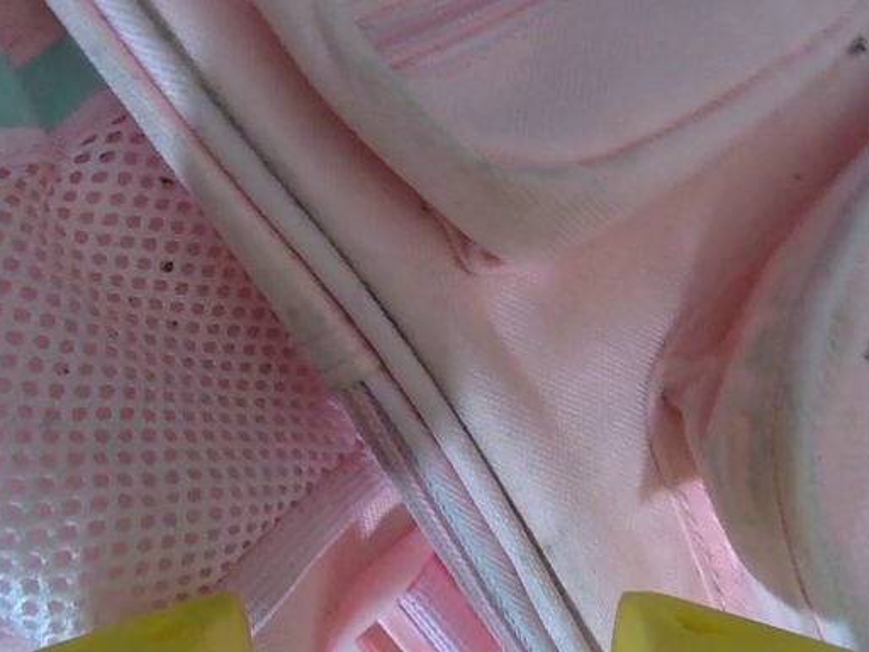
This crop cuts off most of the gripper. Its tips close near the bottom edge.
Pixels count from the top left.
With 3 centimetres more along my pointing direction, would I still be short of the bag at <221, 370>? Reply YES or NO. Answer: NO
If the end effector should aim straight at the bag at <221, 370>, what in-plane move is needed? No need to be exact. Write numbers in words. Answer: three centimetres left and three centimetres up
